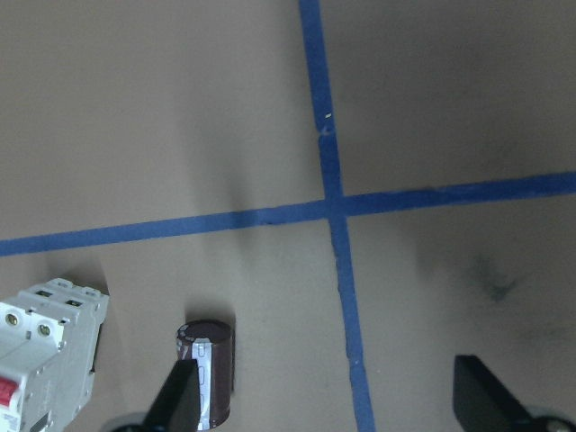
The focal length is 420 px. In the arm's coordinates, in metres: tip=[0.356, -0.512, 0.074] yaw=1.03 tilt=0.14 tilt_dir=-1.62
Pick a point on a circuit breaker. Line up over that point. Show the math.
Circuit breaker: pixel (45, 351)
Spot straight below the gripper: (329, 297)
Gap right in the picture ≈ -0.140 m
Gap up in the picture ≈ -0.016 m
Picture right, in the arm's axes = (cos(yaw), sin(yaw)) = (cos(1.03), sin(1.03)) = (0.515, 0.857)
Picture up, in the arm's axes = (-sin(yaw), cos(yaw)) = (-0.857, 0.515)
Move = gap right × picture right + gap up × picture up = -0.140 × (0.515, 0.857) + (-0.016) × (-0.857, 0.515) = (-0.058, -0.128) m
New position = tip + move = (0.356, -0.512) + (-0.058, -0.128) = (0.298, -0.640) m
Length of the move = √((-0.058)² + (-0.128)²) = 0.141 m
Lined up before moving (within 0.02 m)? 0.141 ≥ 0.02, so no
